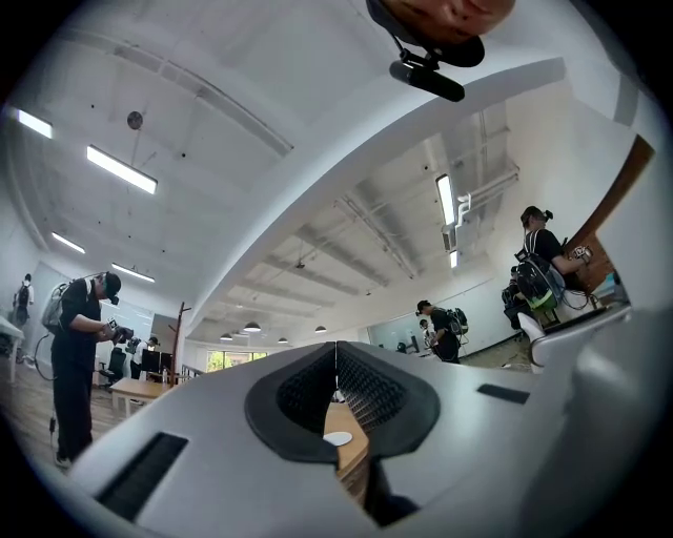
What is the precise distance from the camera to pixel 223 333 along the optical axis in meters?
6.04

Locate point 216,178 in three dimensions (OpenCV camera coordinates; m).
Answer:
(-1.891, -1.410, 1.965)

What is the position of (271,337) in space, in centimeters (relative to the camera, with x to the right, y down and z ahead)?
(-325.4, 360.3, 737.3)

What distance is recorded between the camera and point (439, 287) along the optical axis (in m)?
5.21

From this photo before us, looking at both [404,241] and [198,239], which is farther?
[404,241]

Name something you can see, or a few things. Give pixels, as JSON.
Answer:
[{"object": "plate", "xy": [337, 438]}]

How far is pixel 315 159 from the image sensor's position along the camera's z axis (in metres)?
1.10

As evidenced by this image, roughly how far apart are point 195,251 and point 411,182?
493.5 cm

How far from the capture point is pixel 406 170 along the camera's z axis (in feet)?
7.26

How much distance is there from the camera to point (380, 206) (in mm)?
2700

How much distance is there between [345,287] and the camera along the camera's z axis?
20.806ft

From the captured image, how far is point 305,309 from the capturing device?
23.572ft

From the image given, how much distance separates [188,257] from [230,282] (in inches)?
113.40

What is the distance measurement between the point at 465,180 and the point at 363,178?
2.82 metres

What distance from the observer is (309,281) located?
535.2 centimetres

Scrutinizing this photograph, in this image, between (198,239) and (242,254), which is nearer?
(242,254)

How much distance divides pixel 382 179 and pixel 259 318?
23.826 ft

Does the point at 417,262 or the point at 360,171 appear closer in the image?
the point at 360,171
